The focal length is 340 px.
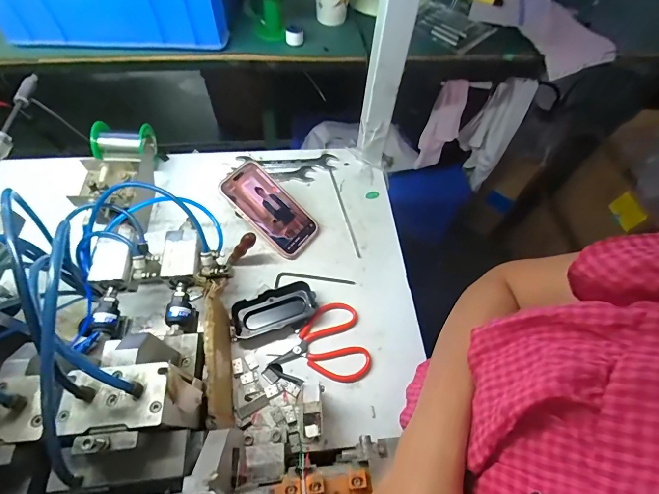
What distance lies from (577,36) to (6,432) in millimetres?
891

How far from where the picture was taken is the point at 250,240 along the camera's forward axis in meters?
0.448

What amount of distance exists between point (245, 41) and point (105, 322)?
1.526 feet

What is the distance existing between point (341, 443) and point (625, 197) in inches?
34.63

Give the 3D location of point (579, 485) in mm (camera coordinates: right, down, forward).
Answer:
(140, 134, 188)

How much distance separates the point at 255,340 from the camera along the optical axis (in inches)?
17.27

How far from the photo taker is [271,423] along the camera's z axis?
1.294ft

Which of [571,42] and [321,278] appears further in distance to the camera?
[571,42]

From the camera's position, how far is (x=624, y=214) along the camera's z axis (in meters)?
0.807

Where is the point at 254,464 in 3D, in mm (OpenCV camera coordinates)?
(-73, 212, 326)

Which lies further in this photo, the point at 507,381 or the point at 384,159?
the point at 384,159

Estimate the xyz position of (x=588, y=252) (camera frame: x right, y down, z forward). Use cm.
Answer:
(17.9, 0.4, 23.2)

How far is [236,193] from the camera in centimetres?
48.8

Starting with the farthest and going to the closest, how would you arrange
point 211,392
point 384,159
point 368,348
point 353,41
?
point 384,159 → point 353,41 → point 368,348 → point 211,392

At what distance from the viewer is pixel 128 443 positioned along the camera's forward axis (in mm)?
223

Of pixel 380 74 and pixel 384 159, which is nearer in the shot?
pixel 380 74

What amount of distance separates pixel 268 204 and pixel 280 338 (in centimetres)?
19.7

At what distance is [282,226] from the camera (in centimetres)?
50.2

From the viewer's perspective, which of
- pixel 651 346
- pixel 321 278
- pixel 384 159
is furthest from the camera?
pixel 384 159

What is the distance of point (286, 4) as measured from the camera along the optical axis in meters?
0.649

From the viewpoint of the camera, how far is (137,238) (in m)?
0.396

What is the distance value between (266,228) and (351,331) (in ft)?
0.629

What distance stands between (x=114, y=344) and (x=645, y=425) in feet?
1.390
